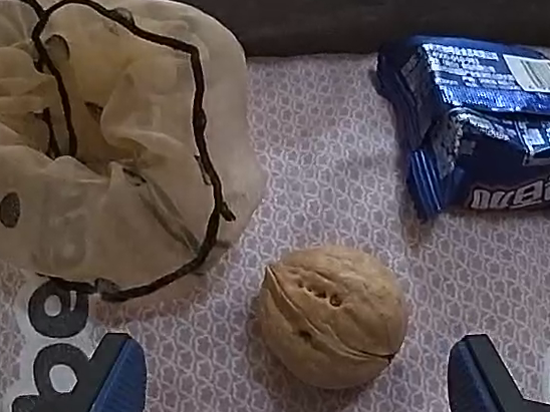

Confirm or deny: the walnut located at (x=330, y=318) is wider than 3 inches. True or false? False.
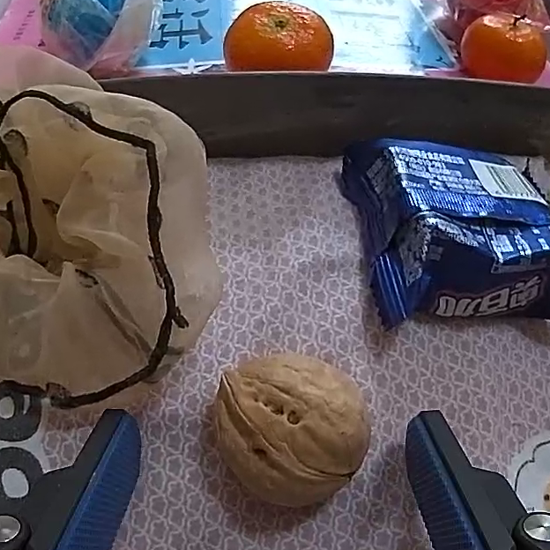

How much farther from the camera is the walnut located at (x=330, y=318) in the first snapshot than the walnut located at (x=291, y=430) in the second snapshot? 1.0 inches.
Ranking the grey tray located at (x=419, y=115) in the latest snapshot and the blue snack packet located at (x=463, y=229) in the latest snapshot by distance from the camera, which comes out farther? The grey tray.
